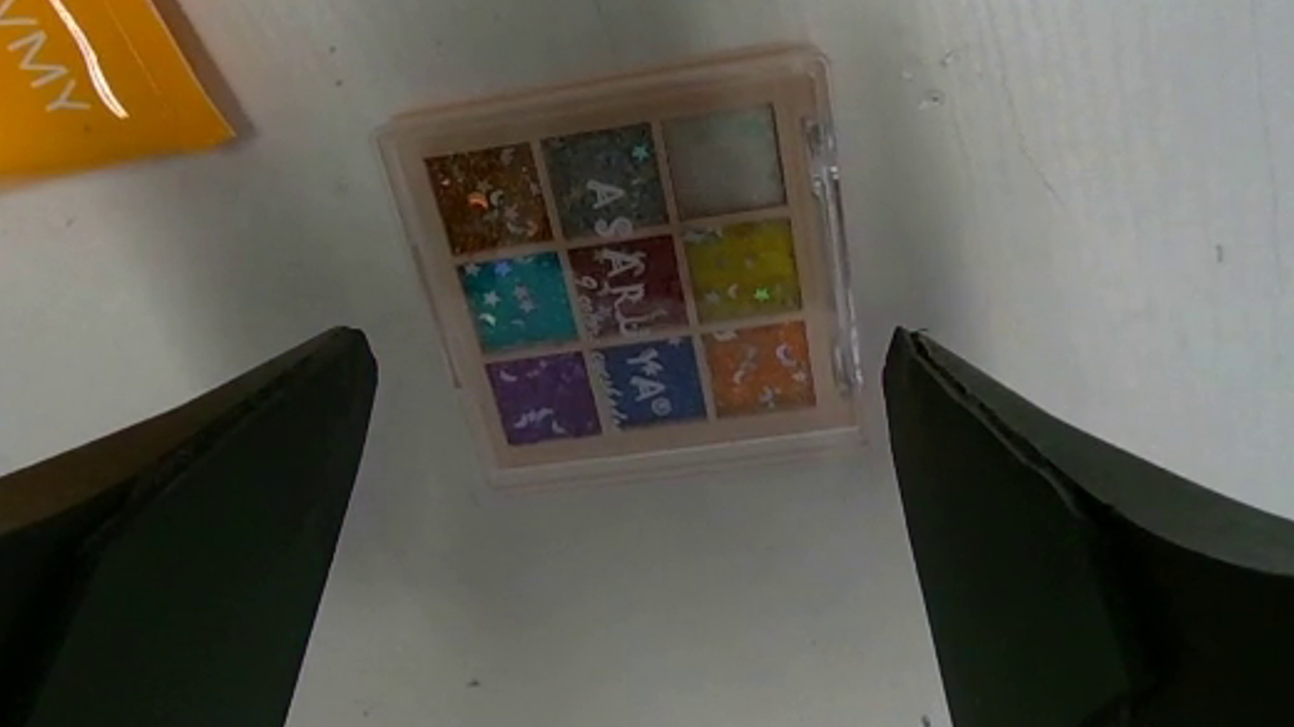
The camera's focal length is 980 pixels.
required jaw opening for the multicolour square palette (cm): 7.0
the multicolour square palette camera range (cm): 16.2
